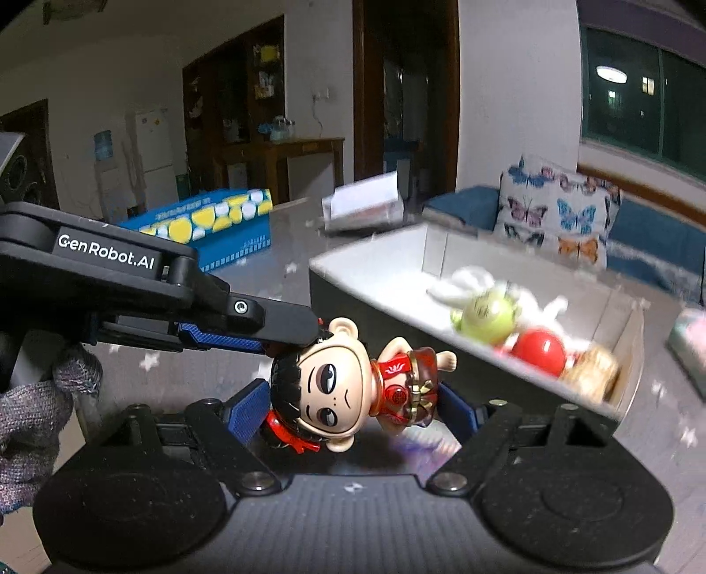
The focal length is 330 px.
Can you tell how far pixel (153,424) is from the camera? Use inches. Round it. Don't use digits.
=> Three inches
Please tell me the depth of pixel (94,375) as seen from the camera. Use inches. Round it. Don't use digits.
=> Four inches
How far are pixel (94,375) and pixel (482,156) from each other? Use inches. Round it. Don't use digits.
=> Eighty-five inches
